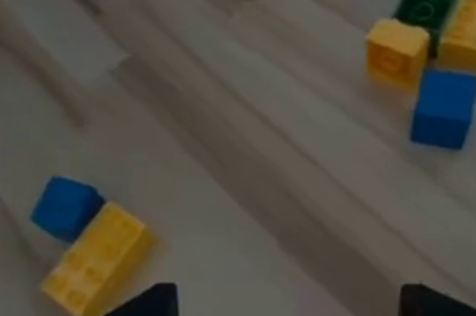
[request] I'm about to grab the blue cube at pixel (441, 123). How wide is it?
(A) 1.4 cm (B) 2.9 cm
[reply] (B) 2.9 cm
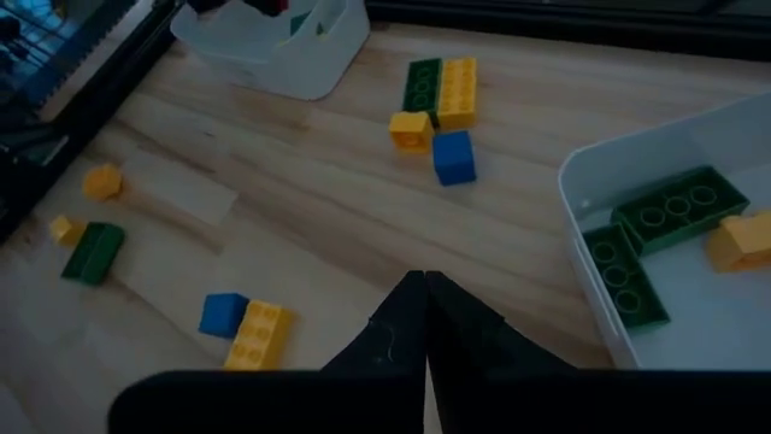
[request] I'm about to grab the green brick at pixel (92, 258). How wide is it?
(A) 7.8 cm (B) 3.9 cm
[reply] (B) 3.9 cm
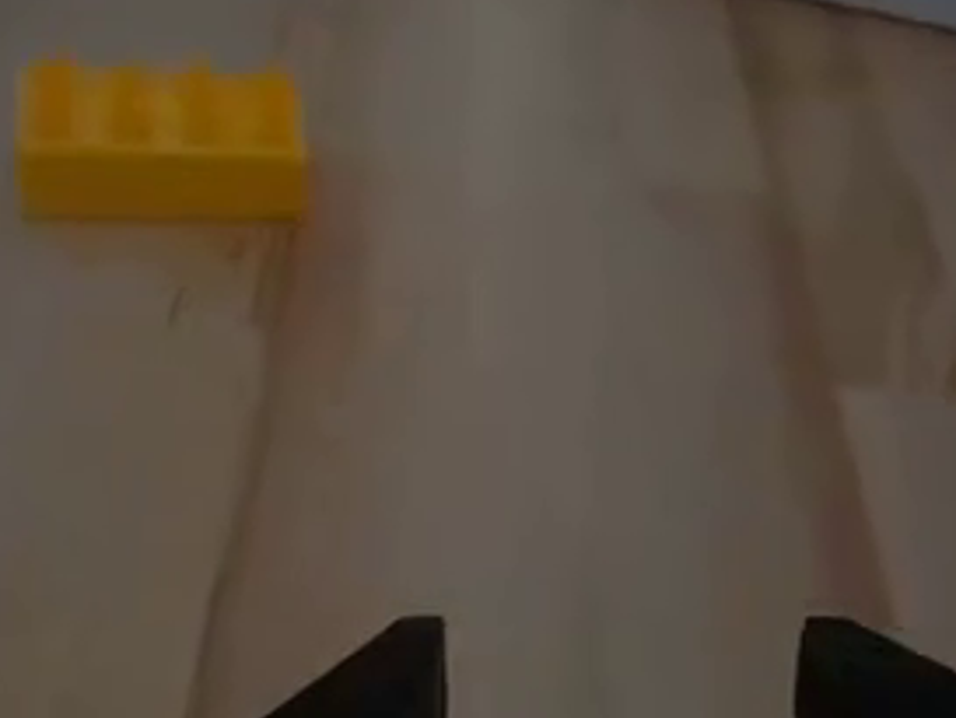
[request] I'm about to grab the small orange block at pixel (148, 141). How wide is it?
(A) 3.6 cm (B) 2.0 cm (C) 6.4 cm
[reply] (A) 3.6 cm
